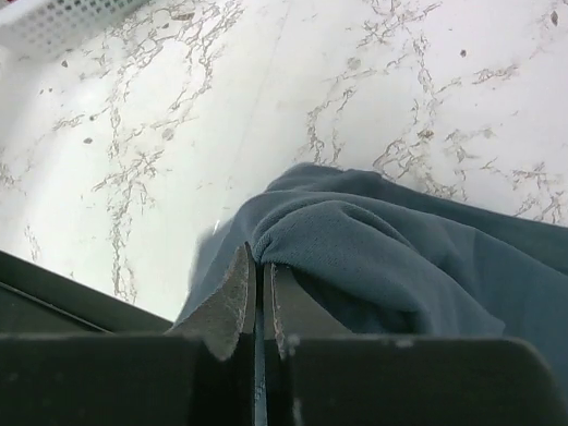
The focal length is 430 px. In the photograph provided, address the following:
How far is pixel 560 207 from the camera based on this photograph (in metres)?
0.343

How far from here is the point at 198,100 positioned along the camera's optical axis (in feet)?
1.392

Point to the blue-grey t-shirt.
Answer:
(411, 252)

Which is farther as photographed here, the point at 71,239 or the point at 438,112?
the point at 71,239

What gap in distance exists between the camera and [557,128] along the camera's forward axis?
1.163ft

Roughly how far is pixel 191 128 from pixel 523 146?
11.81 inches

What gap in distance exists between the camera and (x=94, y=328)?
0.402m

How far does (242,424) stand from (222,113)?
1.249ft

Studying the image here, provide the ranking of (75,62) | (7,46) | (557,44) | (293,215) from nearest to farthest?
(293,215) < (557,44) < (7,46) < (75,62)

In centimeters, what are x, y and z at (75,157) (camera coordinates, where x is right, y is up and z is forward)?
(-22.2, 5.9, 44.1)

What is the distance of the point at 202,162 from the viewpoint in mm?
411

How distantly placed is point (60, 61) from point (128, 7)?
101 mm

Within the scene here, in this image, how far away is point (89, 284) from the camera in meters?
0.411

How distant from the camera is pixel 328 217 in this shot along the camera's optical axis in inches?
5.69

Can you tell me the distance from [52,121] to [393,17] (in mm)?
373

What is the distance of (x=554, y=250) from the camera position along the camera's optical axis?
1.088ft

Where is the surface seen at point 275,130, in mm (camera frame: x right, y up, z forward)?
(-9, 79, 402)

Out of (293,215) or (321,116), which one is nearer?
(293,215)
